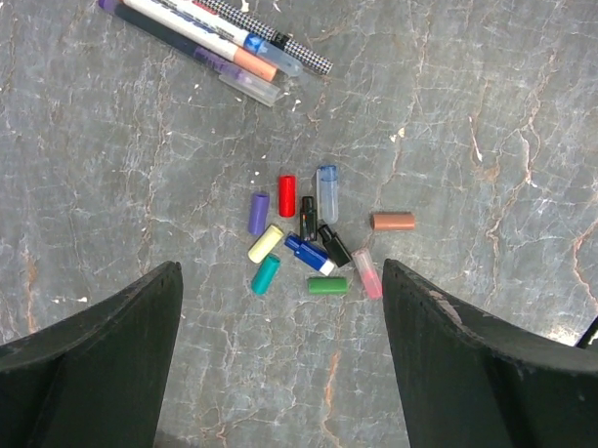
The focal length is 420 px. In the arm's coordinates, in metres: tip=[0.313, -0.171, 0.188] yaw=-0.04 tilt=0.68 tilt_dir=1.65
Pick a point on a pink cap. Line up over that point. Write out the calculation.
Pink cap: at (363, 264)
Where the gripper would land: (305, 191)
Error right in the image ≈ 0.045 m
Error up in the image ≈ -0.055 m
Image right, in the arm's axes = (cos(yaw), sin(yaw)) = (cos(-0.04), sin(-0.04)) = (0.999, -0.040)
Image up, in the arm's axes = (-sin(yaw), cos(yaw)) = (0.040, 0.999)
Move = error right × image right + error up × image up = 0.045 × (0.999, -0.040) + (-0.055) × (0.040, 0.999) = (0.043, -0.057) m
New position = tip + move = (0.313, -0.171) + (0.043, -0.057) = (0.356, -0.228) m
Distance to move = √(0.043² + (-0.057)²) = 0.071 m
Lined up before the move (within 0.02 m)? 0.071 ≥ 0.02, so no
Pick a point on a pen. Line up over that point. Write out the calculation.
Pen: at (234, 76)
Where the gripper would land: (305, 191)
Error right in the image ≈ -0.048 m
Error up in the image ≈ 0.083 m
Image right, in the arm's axes = (cos(yaw), sin(yaw)) = (cos(-0.04), sin(-0.04)) = (0.999, -0.040)
Image up, in the arm's axes = (-sin(yaw), cos(yaw)) = (0.040, 0.999)
Move = error right × image right + error up × image up = -0.048 × (0.999, -0.040) + 0.083 × (0.040, 0.999) = (-0.045, 0.085) m
New position = tip + move = (0.313, -0.171) + (-0.045, 0.085) = (0.268, -0.086) m
Distance to move = √((-0.045)² + 0.085²) = 0.096 m
Lined up before the move (within 0.02 m)? 0.096 ≥ 0.02, so no
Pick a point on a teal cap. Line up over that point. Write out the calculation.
Teal cap: at (260, 282)
Where the gripper would land: (305, 191)
Error right in the image ≈ -0.034 m
Error up in the image ≈ -0.070 m
Image right, in the arm's axes = (cos(yaw), sin(yaw)) = (cos(-0.04), sin(-0.04)) = (0.999, -0.040)
Image up, in the arm's axes = (-sin(yaw), cos(yaw)) = (0.040, 0.999)
Move = error right × image right + error up × image up = -0.034 × (0.999, -0.040) + (-0.070) × (0.040, 0.999) = (-0.037, -0.069) m
New position = tip + move = (0.313, -0.171) + (-0.037, -0.069) = (0.276, -0.240) m
Distance to move = √((-0.037)² + (-0.069)²) = 0.078 m
Lined up before the move (within 0.02 m)? 0.078 ≥ 0.02, so no
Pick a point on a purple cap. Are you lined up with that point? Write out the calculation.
Purple cap: at (260, 199)
Where the gripper would land: (305, 191)
Error right in the image ≈ -0.033 m
Error up in the image ≈ -0.004 m
Image right, in the arm's axes = (cos(yaw), sin(yaw)) = (cos(-0.04), sin(-0.04)) = (0.999, -0.040)
Image up, in the arm's axes = (-sin(yaw), cos(yaw)) = (0.040, 0.999)
Move = error right × image right + error up × image up = -0.033 × (0.999, -0.040) + (-0.004) × (0.040, 0.999) = (-0.033, -0.003) m
New position = tip + move = (0.313, -0.171) + (-0.033, -0.003) = (0.280, -0.174) m
Distance to move = √((-0.033)² + (-0.003)²) = 0.033 m
Lined up (within 0.02 m)? 0.033 ≥ 0.02, so no
